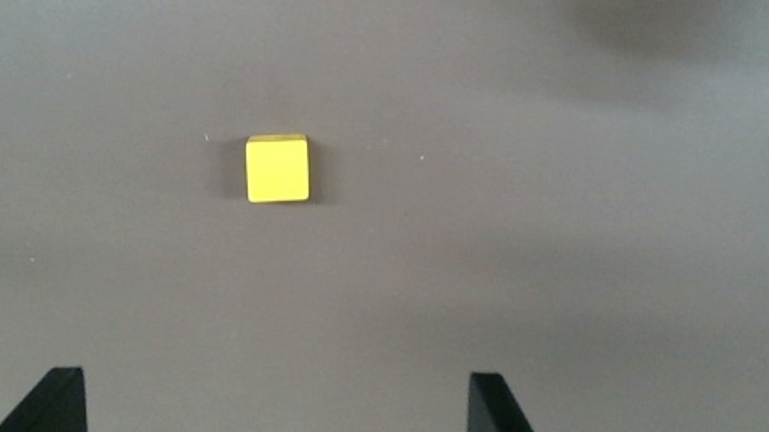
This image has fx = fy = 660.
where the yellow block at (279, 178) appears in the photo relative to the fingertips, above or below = above
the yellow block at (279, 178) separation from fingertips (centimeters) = 37
